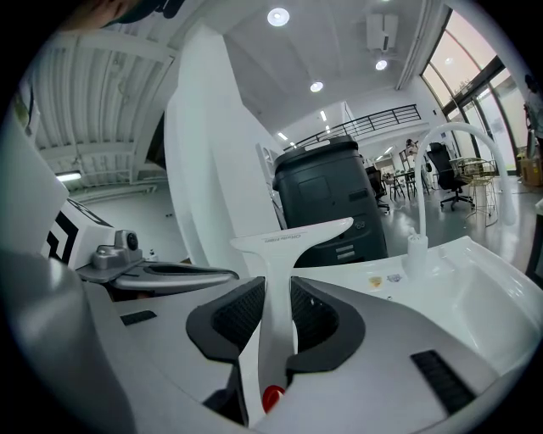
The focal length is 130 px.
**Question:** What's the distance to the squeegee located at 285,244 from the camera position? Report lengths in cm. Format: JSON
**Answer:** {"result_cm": 12}

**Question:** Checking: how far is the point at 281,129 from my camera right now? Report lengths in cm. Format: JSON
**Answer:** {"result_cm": 484}

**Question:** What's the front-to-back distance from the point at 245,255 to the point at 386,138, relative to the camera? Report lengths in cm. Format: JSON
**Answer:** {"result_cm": 301}

